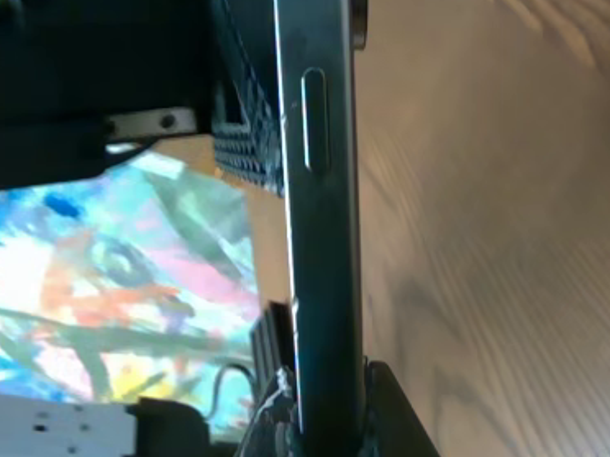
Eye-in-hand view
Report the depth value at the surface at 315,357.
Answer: 0.069 m
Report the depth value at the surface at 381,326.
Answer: 0.448 m
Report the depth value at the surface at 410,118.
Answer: 0.488 m
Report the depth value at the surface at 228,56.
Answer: 0.146 m
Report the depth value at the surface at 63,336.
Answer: 1.125 m
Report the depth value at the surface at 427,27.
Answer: 0.503 m
